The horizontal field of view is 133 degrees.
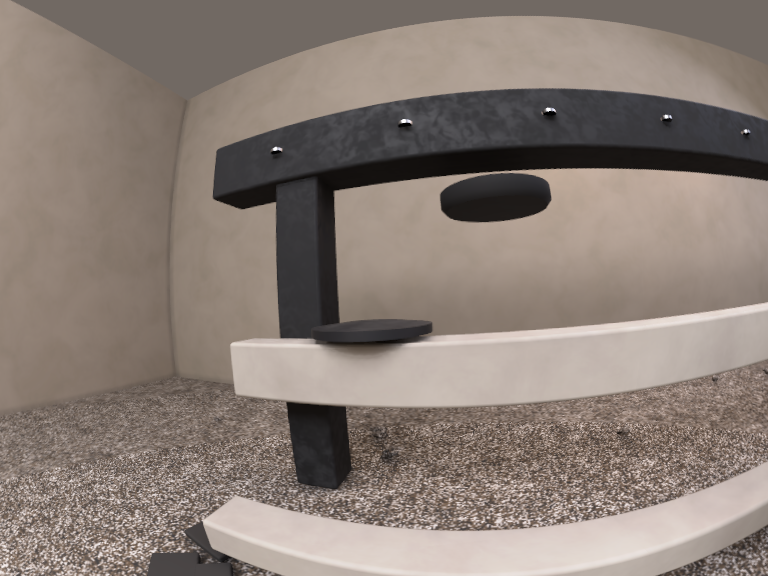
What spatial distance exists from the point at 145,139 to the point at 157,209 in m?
0.576

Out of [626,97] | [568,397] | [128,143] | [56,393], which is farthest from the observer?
[128,143]

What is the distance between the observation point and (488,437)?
3.542 feet

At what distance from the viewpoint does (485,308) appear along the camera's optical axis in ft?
5.419

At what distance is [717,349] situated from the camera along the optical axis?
0.463 metres

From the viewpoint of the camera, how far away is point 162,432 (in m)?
1.103

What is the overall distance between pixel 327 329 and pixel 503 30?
87.60 inches

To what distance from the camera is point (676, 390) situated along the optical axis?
1081 mm

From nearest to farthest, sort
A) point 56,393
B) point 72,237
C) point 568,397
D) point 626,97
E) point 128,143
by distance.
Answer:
1. point 568,397
2. point 626,97
3. point 56,393
4. point 72,237
5. point 128,143

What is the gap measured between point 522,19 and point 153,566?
3.014 metres

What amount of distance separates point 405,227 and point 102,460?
5.826 ft

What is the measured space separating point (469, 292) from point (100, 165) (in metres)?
2.504

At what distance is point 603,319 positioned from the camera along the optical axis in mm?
1486

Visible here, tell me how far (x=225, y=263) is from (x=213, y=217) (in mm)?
368

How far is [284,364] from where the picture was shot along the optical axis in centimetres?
71.1

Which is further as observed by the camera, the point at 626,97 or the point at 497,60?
the point at 497,60

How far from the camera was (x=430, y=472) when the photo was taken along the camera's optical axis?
2.873ft

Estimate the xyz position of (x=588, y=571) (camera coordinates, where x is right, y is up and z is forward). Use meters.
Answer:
(0.292, -0.405, 0.280)

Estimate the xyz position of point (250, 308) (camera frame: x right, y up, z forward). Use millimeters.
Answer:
(-859, -132, 2003)

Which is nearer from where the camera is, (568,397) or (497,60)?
(568,397)

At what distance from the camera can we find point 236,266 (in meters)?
2.040

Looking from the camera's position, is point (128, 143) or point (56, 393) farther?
point (128, 143)

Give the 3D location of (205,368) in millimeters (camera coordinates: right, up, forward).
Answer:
(-1293, -583, 2104)
